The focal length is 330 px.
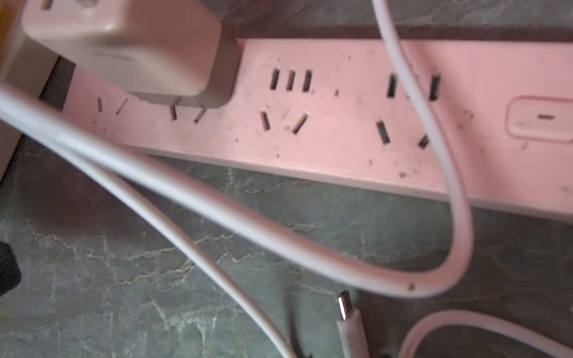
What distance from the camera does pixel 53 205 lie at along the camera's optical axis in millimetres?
205

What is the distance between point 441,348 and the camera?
105mm

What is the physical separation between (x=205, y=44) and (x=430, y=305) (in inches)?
4.39

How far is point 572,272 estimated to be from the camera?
9.2 centimetres

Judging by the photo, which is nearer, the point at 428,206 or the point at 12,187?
the point at 428,206

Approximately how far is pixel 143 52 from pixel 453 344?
0.13 meters

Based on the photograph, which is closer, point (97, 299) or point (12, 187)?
point (97, 299)

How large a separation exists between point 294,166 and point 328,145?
1.3cm

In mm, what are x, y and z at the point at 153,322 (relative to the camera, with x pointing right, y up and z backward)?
(-59, -61, -161)

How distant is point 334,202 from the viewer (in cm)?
13.3

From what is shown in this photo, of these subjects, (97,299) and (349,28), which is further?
(97,299)

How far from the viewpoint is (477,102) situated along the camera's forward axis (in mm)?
89

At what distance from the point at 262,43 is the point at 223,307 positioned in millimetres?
101

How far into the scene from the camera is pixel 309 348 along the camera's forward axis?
126 millimetres

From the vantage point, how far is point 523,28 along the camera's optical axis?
0.367ft

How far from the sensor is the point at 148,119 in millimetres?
146

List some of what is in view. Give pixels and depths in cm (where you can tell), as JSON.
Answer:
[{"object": "white cable", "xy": [200, 206]}, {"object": "pink power strip", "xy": [538, 157], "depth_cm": 8.0}]

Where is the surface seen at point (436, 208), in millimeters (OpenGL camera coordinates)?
(55, -10, -114)
